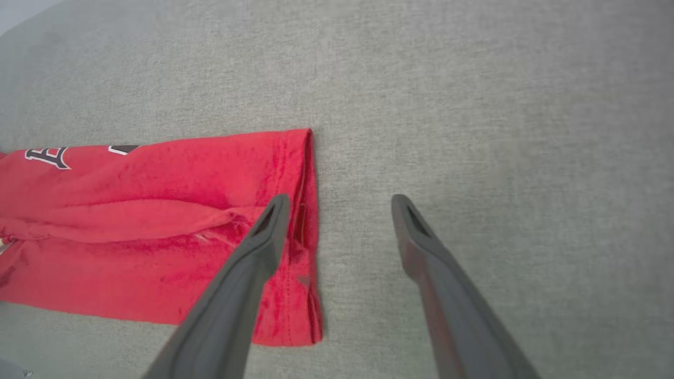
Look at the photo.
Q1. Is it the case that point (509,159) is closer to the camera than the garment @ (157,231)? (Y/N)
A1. Y

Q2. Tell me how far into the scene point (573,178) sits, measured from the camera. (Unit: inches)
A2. ~5.1 in

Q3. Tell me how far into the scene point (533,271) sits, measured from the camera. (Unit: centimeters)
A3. ~12.8 cm

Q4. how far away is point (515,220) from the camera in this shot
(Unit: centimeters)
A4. ~13.3 cm

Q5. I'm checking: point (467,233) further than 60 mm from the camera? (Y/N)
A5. Y

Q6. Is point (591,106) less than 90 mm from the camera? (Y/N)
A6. N

